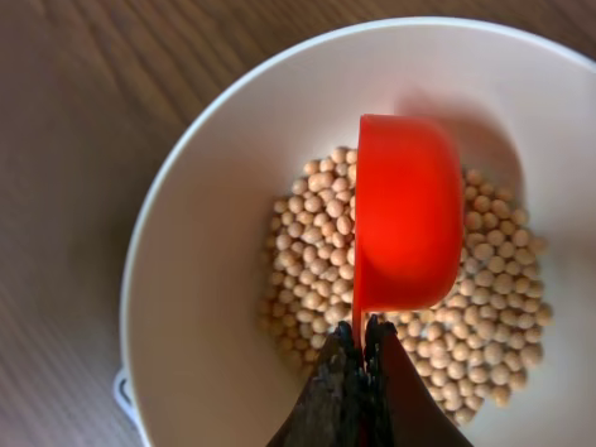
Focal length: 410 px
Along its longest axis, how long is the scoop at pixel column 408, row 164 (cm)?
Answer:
Approximately 5.4 centimetres.
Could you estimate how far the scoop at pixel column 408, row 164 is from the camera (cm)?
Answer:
The camera is 10.5 centimetres from the scoop at pixel column 408, row 164.
